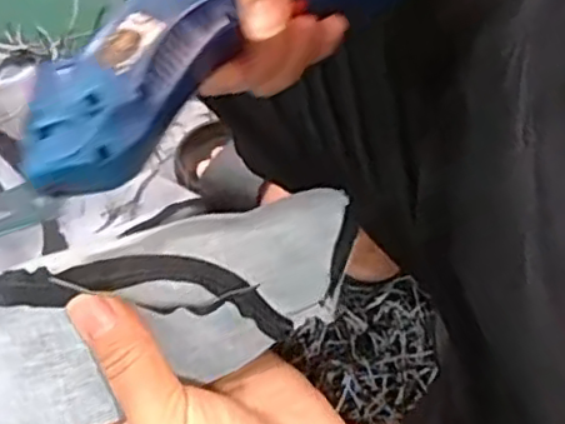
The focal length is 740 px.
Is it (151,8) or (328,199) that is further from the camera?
(328,199)

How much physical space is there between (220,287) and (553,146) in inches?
5.21

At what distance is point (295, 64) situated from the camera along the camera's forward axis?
342 mm

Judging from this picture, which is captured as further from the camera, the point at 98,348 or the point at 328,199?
the point at 328,199

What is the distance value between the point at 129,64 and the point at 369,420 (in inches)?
20.71

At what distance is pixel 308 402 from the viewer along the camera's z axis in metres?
0.288

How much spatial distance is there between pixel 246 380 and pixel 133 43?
13.6cm

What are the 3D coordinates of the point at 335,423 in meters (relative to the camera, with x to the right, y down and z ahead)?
(0.020, 0.078, 0.284)

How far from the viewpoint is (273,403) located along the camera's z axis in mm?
287

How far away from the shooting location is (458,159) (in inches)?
14.88

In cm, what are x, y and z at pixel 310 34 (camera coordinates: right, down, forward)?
(1.3, -8.1, 33.3)

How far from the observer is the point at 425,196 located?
1.319ft

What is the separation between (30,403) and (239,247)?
0.098 metres

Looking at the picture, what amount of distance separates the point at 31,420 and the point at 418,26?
266 millimetres

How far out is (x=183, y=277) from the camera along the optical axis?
26.8 cm

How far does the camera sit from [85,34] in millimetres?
881

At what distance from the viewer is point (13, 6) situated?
92.8 centimetres

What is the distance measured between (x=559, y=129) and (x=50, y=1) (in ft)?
2.674

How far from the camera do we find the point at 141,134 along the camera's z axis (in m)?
0.264

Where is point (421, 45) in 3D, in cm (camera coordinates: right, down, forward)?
(7.5, -9.0, 39.5)
